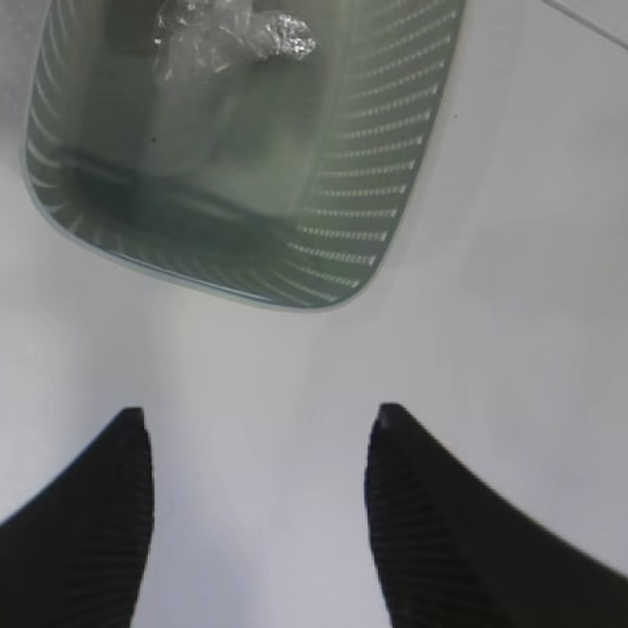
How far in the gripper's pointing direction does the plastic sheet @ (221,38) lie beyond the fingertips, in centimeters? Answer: Something like 22.4 centimeters.
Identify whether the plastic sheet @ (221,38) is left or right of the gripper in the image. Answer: From what I can see, left.
